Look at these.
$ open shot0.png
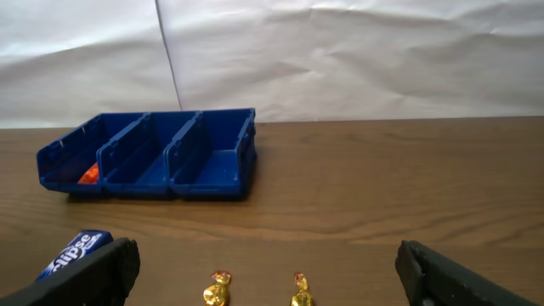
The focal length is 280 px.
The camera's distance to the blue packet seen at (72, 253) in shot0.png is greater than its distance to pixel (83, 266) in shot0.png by 228 millimeters.
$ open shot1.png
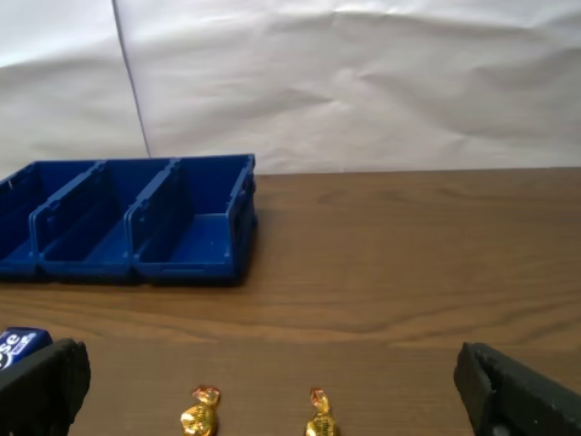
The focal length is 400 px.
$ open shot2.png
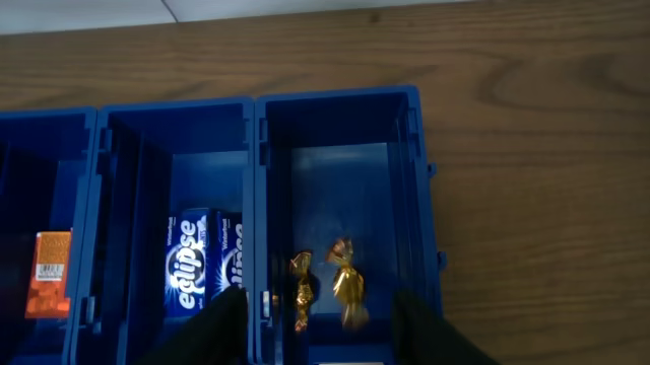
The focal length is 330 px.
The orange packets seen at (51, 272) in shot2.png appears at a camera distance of 247 millimeters.
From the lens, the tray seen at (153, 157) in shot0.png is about 501 millimeters away.
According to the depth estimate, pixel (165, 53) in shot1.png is 542 millimeters from the camera.
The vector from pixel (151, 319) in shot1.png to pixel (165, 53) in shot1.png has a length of 372 millimeters.
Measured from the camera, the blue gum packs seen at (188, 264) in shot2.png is 235 millimeters away.
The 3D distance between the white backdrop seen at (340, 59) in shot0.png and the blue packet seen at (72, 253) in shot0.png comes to 516 millimeters.
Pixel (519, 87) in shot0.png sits 535 millimeters from the camera.
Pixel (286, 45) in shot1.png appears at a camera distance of 527 millimeters.
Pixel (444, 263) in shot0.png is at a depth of 77 millimeters.
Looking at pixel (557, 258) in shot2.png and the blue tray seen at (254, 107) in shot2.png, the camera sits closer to the blue tray seen at (254, 107) in shot2.png.
